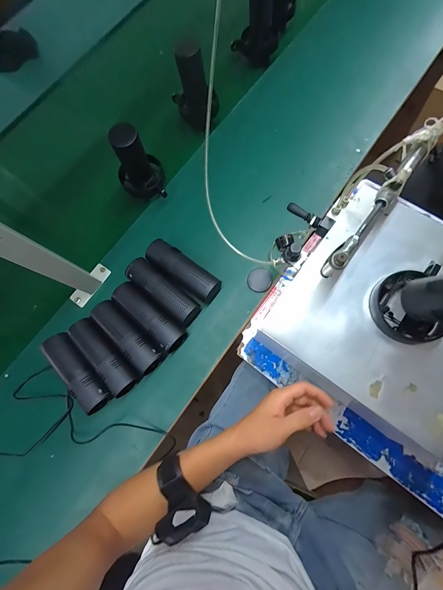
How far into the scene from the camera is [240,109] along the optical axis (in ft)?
2.08

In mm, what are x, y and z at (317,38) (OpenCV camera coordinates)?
(275, -732, 724)

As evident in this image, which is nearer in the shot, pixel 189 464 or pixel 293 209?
pixel 189 464

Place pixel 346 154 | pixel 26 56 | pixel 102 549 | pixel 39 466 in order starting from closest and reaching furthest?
pixel 102 549, pixel 39 466, pixel 346 154, pixel 26 56

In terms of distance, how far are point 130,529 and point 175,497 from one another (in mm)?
68

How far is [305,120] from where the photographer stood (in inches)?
24.66

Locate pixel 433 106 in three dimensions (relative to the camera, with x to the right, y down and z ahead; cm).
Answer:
(91.0, -81.0, 108.9)

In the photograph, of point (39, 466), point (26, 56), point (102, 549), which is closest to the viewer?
point (102, 549)

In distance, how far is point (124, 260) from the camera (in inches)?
22.12

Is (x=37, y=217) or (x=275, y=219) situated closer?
(x=275, y=219)

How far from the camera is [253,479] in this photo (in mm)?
436

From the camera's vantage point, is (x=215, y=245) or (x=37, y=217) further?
(x=37, y=217)

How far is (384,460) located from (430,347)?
252mm

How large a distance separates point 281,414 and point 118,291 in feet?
1.20

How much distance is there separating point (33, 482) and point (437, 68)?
1993mm

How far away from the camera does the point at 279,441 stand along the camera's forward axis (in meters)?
0.31

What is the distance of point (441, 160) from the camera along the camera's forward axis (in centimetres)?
64.1

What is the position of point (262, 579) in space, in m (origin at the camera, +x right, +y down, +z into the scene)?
(0.049, 0.338, 0.301)

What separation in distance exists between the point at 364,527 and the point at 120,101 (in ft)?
3.26

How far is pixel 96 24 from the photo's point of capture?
1007 millimetres

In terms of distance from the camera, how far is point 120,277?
0.56 metres

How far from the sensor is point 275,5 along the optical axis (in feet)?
2.00

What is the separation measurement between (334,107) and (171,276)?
0.58m
